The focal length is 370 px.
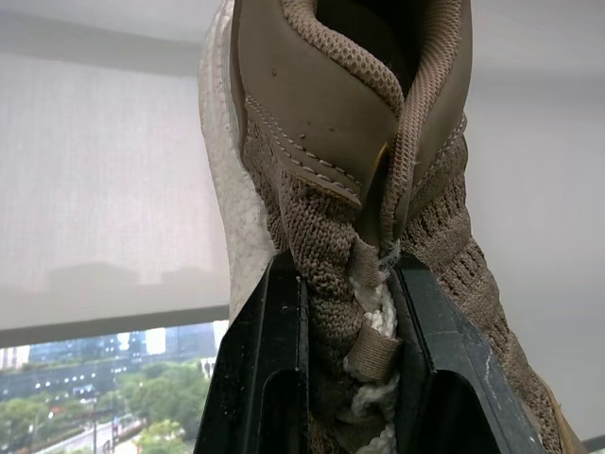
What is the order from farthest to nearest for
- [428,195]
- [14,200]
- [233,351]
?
1. [14,200]
2. [428,195]
3. [233,351]

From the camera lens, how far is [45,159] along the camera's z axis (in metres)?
0.66

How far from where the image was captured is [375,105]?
0.211ft

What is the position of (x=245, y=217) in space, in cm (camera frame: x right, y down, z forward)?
(-1.7, -0.3, 11.1)

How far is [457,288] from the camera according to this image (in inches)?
4.12

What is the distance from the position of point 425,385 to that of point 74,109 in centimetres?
79.6

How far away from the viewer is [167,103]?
718mm

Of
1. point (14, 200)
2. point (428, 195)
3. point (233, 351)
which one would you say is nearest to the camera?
point (233, 351)

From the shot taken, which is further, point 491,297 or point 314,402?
point 491,297

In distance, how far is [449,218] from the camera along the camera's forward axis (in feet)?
0.34

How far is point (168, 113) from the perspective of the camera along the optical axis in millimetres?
717

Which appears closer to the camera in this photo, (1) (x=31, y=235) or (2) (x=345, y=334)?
(2) (x=345, y=334)

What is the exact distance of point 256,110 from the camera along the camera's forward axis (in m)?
0.08

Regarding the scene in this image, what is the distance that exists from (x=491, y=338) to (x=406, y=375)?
0.173ft

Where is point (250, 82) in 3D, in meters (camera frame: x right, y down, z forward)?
(-0.011, -0.031, 0.080)

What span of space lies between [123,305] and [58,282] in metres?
0.12

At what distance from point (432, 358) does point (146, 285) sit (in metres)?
0.69

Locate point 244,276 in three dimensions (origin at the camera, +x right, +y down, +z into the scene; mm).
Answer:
(-17, 15, 112)

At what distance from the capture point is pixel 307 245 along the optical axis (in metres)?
0.07

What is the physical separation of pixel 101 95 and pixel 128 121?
6.9cm

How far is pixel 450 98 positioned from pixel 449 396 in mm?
57

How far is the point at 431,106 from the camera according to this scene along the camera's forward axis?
0.239 ft

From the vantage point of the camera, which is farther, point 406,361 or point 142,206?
point 142,206
